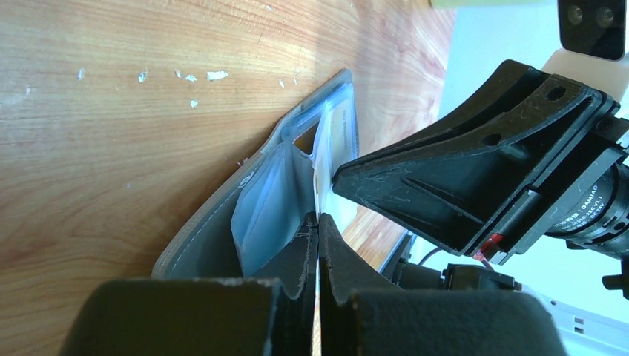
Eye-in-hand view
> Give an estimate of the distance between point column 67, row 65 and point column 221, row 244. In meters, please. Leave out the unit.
0.070
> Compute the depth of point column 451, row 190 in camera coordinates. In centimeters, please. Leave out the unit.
16.9
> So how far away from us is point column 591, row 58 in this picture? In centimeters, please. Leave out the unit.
16.4
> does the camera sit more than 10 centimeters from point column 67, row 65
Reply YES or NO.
NO
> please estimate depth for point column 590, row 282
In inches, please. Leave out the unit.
23.7
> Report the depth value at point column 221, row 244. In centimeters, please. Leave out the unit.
11.5
